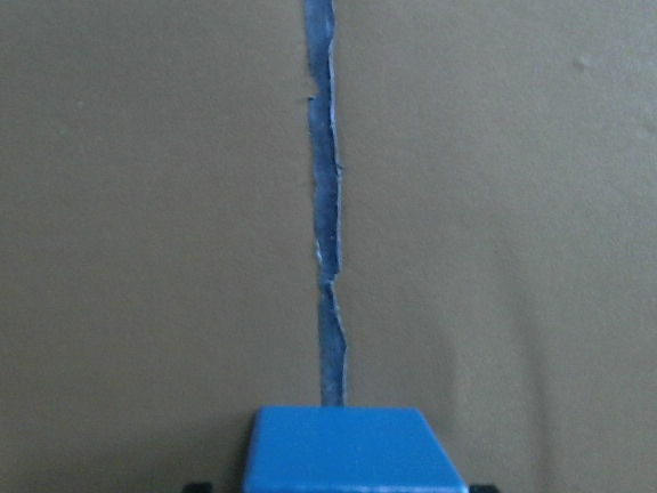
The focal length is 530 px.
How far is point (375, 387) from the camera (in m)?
0.165
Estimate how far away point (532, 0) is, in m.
0.163
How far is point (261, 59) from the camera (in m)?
0.163
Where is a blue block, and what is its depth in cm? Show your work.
Pixel: (310, 450)
Opposite edges: (251, 449), (443, 449)
Apparent size = 443 - 251 = 192 px
Real size ≈ 4.9 cm
Distance = focal length * real size / apparent size = 530 * 4.9 / 192 = 13.5 cm
